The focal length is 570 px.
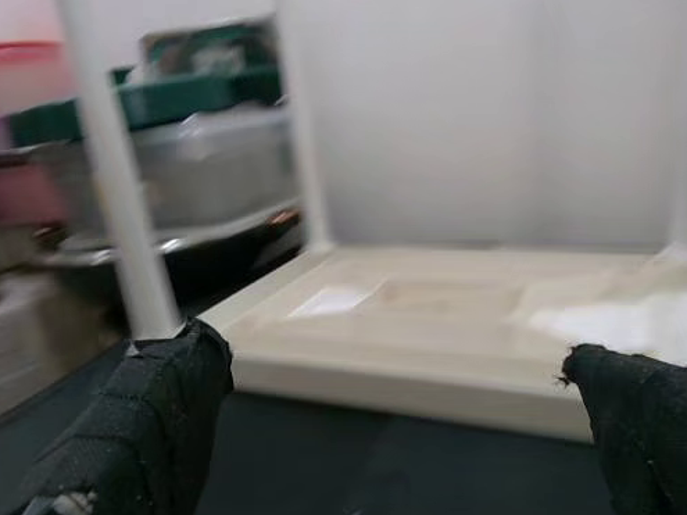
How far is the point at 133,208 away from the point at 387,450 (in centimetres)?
31.0

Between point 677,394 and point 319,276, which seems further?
point 319,276

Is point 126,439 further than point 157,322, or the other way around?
point 157,322

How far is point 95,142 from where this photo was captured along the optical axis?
19.24 inches

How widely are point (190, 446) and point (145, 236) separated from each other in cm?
49.0

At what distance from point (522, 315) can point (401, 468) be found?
0.798ft

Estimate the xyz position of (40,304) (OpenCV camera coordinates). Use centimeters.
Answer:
(-48.7, 7.7, 92.4)

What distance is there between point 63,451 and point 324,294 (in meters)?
0.63

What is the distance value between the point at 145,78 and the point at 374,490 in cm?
91.6

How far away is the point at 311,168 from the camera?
2.600ft

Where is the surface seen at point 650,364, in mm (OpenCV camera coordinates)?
(46, 16, 82)

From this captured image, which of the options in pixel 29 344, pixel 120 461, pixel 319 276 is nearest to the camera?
pixel 120 461

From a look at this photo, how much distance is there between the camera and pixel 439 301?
2.068 ft

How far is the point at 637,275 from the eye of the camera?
62.1 cm

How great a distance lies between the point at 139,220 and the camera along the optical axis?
0.53 m

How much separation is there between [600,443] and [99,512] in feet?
0.25

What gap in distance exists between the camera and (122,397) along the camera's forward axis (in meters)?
0.07

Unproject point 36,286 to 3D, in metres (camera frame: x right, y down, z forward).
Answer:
(-0.503, 0.049, 0.943)

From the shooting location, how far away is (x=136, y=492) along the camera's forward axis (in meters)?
0.07

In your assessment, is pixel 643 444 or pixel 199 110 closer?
pixel 643 444

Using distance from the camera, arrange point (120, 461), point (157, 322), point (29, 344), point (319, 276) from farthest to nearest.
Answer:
point (29, 344)
point (319, 276)
point (157, 322)
point (120, 461)

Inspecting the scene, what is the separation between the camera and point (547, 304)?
0.59m

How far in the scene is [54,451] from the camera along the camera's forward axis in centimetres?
6.4
